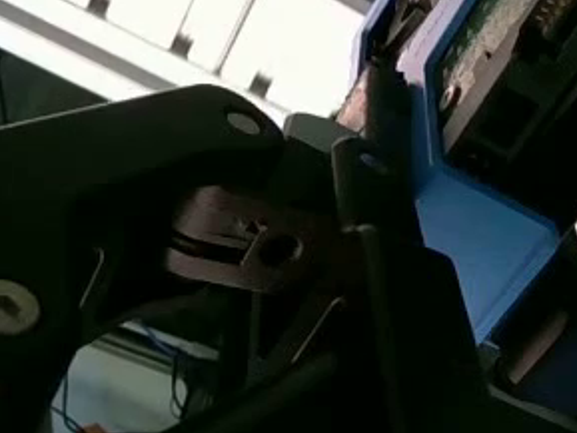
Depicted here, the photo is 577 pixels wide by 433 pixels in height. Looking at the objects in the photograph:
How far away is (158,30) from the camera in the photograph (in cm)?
37.0

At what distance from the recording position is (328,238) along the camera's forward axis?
111 mm

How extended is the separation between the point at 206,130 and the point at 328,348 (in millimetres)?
34

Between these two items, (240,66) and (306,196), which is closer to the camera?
(306,196)

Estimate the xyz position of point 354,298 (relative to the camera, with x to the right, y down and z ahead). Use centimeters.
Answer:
(0.8, 0.9, 9.0)

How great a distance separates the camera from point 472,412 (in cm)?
7.6

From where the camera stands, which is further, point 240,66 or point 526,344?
point 240,66

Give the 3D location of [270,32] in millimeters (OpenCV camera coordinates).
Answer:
(-7, -84, 364)

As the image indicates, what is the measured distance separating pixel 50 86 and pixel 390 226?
1.252 metres

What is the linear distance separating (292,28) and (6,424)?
30.9 cm

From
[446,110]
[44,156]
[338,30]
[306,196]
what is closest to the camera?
[44,156]

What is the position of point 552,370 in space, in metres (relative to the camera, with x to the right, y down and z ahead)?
(0.040, 0.023, 0.116)

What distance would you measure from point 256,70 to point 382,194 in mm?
275

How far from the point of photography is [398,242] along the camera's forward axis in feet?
0.313

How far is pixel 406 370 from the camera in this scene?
7.7 cm

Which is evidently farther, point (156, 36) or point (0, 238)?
point (156, 36)

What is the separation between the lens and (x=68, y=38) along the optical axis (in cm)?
38.0

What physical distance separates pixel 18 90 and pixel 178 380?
530 millimetres

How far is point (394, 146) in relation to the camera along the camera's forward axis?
0.129 meters

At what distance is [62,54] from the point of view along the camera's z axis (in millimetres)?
380

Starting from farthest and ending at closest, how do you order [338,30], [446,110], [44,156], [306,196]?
[338,30], [446,110], [306,196], [44,156]

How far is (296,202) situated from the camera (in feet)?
0.366

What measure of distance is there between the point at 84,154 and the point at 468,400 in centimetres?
5.1
